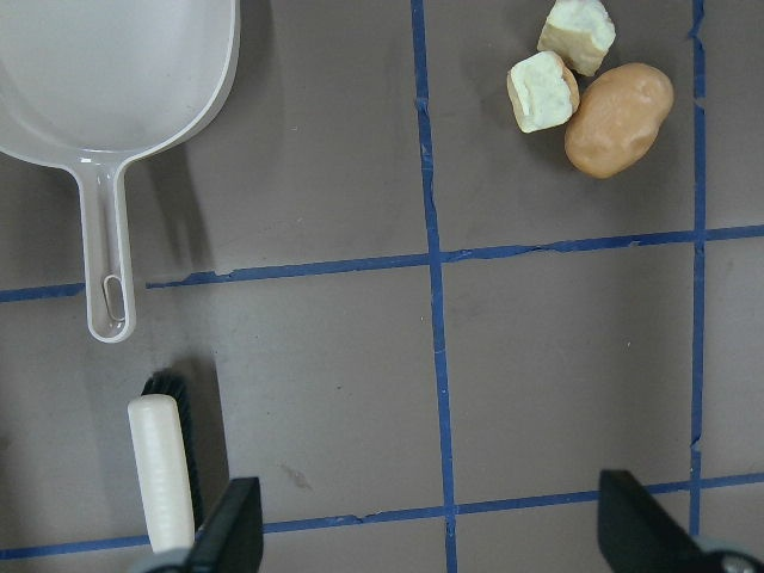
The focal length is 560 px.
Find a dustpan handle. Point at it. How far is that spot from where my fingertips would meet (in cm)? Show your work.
Where the fingertips would meet: at (425, 486), depth ~ 16.0 cm
Dustpan handle: at (110, 293), depth ~ 40.2 cm
Ahead = object depth - fingertip depth = 40.2 - 16.0 = 24.2 cm
Right of the fingertips ~ -21.0 cm
Down from the fingertips ~ -5.3 cm
Distance = sqrt(ahead**2 + right**2 + down**2) = sqrt(24.2**2 + (-21.0)**2 + (-5.3)**2) = 32.5 cm
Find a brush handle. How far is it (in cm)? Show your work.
Position in the image: (155, 423)
Opposite edges: (151, 396), (173, 548)
Size in the image = sqrt((173 - 151)**2 + (548 - 396)**2) = 154 px
Real size ~ 13.0 cm
Depth = focal length * real size / size in the image = 560 * 13.0 / 154 = 47.3 cm
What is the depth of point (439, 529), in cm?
52.4
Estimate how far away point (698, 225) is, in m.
0.490
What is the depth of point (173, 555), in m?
0.458
